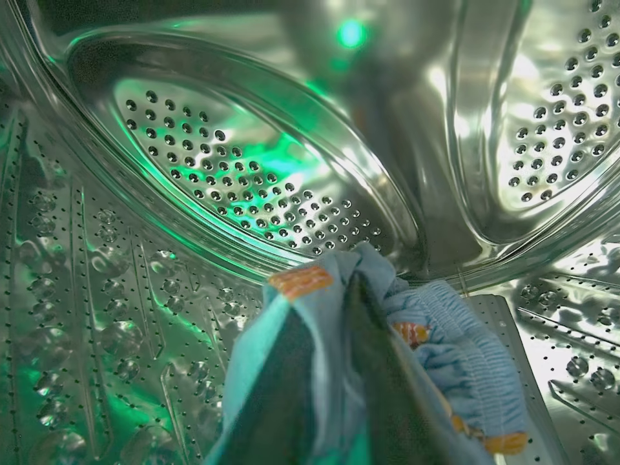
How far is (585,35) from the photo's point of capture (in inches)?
6.63

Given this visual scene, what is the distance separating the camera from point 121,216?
271 mm

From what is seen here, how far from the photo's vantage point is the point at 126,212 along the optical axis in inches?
10.76

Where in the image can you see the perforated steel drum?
(242, 174)

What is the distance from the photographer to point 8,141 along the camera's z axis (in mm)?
219

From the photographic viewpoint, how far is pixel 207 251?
29.9 centimetres

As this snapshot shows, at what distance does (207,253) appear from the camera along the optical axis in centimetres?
30.0
